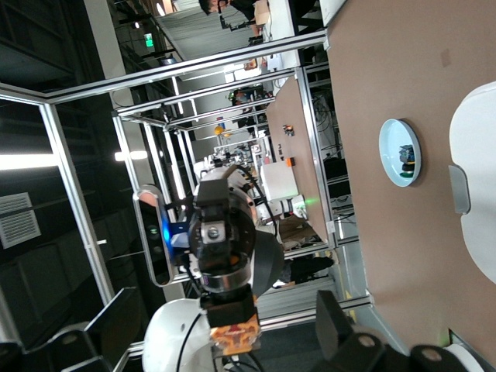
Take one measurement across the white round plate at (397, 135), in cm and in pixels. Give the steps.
Physical size ≈ 17.8 cm
Edge pixels: (395, 119), (405, 186)
Apparent size = √((405 − 395)² + (186 − 119)²) = 68 px
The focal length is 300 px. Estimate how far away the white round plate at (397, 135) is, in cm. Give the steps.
Distance = focal length × physical size / apparent size = 300 × 17.8 / 68 = 78.5 cm
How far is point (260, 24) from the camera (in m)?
2.578
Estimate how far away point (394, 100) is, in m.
0.782
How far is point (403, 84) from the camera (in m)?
0.730
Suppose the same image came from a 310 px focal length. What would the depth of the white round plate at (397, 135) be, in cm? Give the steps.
Distance = focal length × physical size / apparent size = 310 × 17.8 / 68 = 81.1 cm
